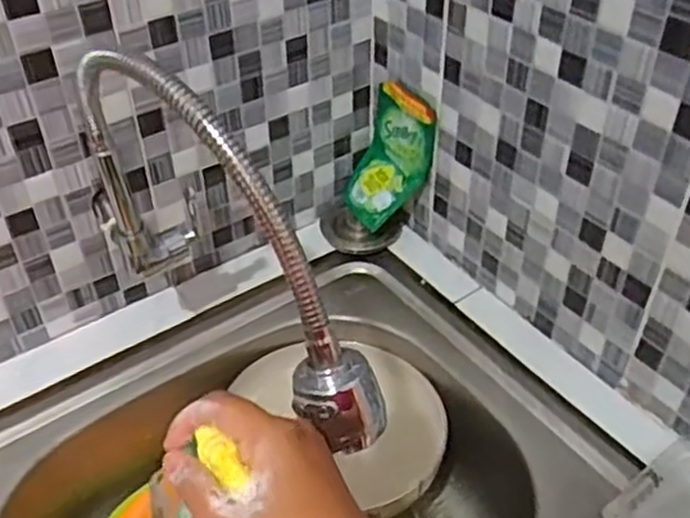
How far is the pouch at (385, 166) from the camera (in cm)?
75.0
